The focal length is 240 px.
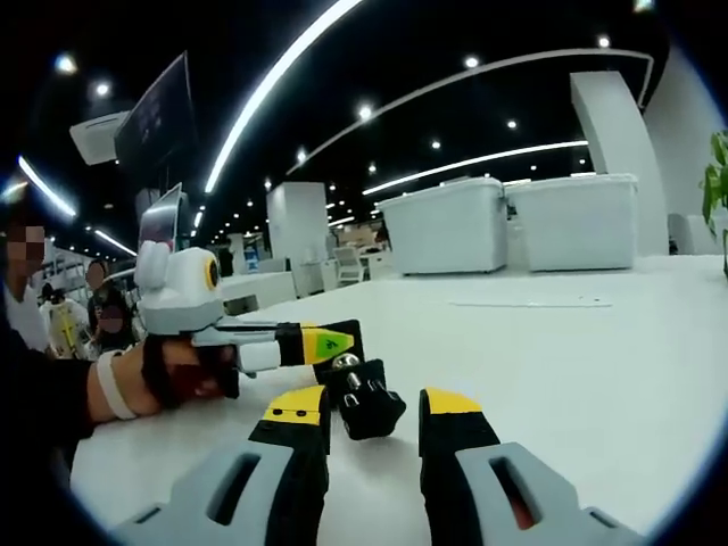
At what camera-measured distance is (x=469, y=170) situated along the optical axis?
452.1 centimetres

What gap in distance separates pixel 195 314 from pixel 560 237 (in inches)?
27.59

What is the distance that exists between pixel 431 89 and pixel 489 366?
313.2 centimetres

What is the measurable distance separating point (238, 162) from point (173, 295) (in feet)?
14.45

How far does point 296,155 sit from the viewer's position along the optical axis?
371.2cm

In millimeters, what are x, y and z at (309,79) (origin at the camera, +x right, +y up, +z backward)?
(-754, 2246, -1997)

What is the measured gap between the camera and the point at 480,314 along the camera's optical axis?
31.9 centimetres

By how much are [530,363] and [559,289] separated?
0.925 ft

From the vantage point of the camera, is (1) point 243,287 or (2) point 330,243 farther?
(2) point 330,243

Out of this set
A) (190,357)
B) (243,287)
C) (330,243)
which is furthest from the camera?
(330,243)

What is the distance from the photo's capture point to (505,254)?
2.270 feet

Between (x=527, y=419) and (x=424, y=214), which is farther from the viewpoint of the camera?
(x=424, y=214)

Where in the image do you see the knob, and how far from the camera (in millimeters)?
(364,398), 99 millimeters

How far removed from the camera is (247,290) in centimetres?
179.5

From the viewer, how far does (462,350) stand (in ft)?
0.73

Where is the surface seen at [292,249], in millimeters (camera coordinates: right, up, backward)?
(-1488, 449, -4132)

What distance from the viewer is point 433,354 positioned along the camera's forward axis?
22.8 centimetres

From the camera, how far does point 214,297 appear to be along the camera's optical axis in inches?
6.55
